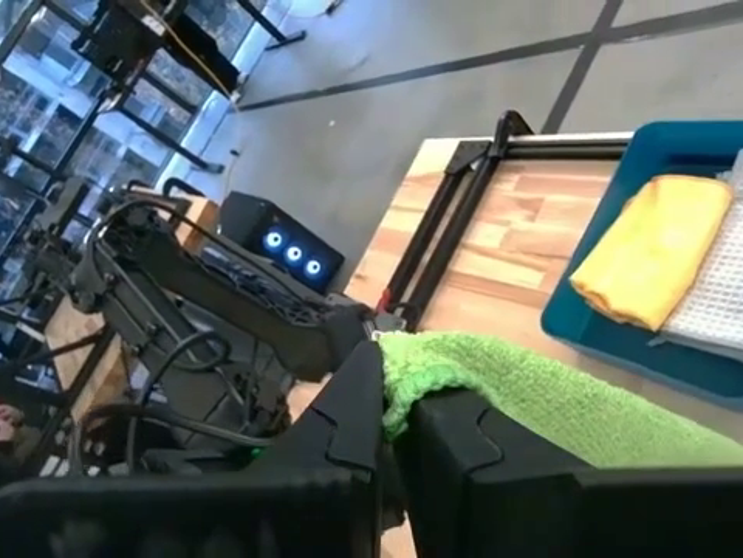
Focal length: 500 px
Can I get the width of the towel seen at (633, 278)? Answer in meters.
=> ~0.094 m
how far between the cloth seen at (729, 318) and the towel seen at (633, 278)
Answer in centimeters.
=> ~8.4 cm
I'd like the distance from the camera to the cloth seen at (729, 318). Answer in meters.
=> ~0.422 m
